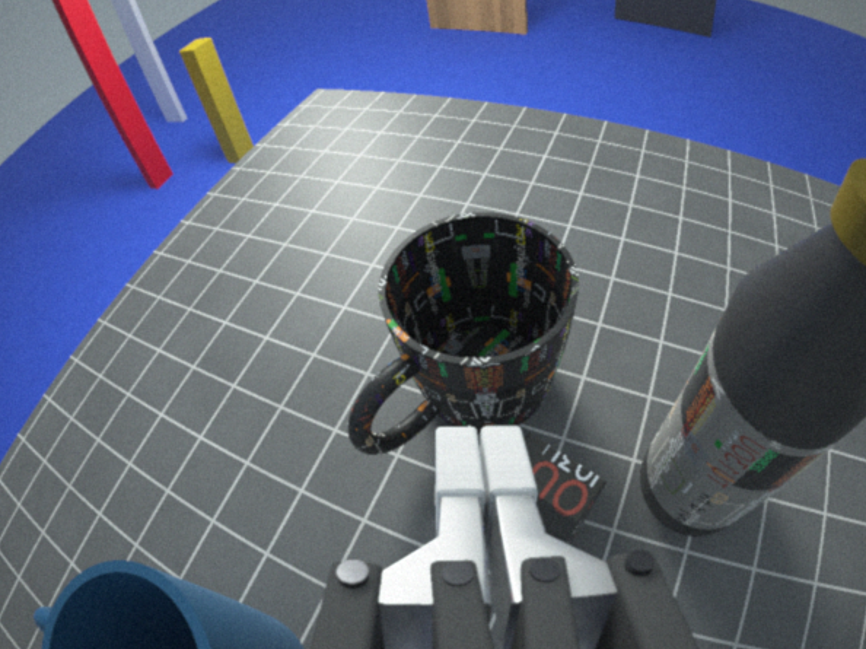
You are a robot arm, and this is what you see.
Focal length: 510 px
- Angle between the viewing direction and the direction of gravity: 37°
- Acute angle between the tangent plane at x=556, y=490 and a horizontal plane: 0°
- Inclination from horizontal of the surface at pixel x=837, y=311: 65°
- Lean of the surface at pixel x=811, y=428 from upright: 0°
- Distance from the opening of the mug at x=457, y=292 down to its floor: 7.8 centimeters
